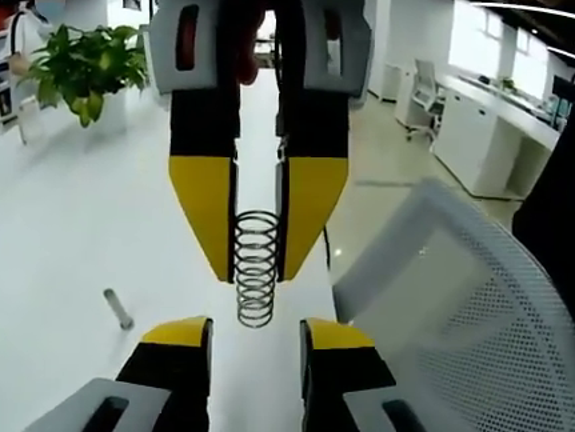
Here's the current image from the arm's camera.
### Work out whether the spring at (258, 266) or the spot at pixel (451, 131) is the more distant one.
The spot at pixel (451, 131).

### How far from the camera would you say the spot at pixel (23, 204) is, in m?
0.370 m.

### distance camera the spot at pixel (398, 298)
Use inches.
10.6 in.

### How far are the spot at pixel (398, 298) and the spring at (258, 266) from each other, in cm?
21.6 cm.

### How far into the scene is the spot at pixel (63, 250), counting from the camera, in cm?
31.1 cm.

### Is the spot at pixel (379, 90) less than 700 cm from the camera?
Yes.

